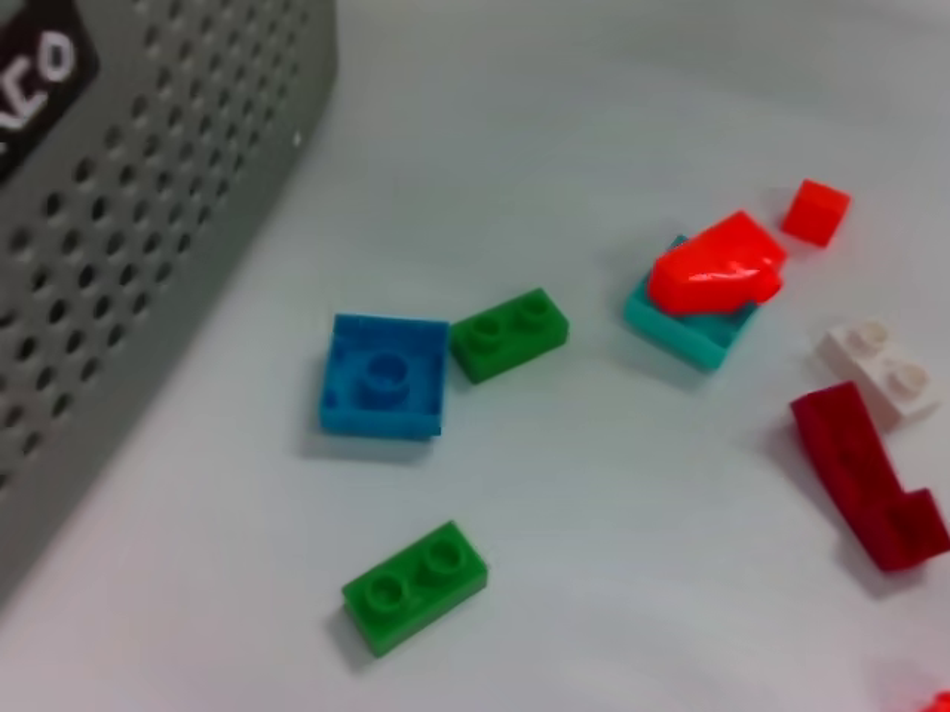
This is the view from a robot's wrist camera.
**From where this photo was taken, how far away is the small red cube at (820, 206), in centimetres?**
In camera coordinates, the small red cube at (820, 206) has a depth of 27.9 centimetres.

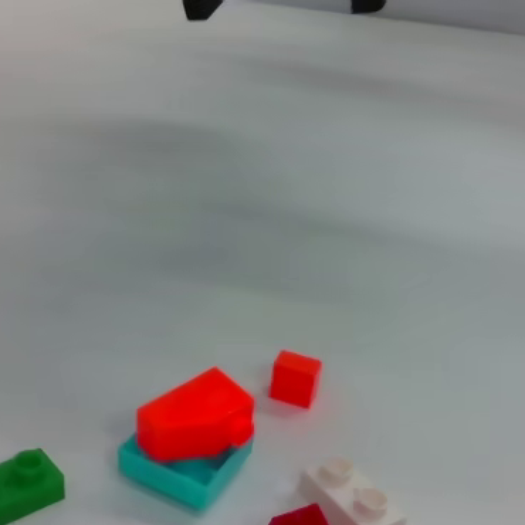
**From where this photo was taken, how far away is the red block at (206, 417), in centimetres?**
In camera coordinates, the red block at (206, 417) has a depth of 25.9 centimetres.

